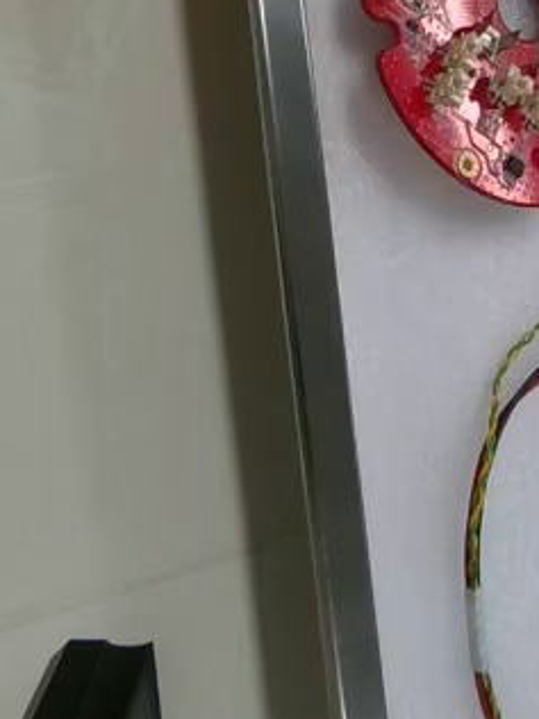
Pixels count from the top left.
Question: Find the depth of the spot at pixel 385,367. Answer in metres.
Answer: about 0.234 m

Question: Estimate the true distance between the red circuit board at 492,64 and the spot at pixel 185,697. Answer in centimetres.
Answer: about 17.3 cm

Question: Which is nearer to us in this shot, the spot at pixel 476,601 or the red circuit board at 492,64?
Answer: the red circuit board at 492,64

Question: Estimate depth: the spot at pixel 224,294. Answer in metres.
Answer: about 0.218 m

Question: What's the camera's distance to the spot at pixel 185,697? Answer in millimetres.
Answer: about 230 mm

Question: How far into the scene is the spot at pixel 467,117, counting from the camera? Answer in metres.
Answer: about 0.218 m

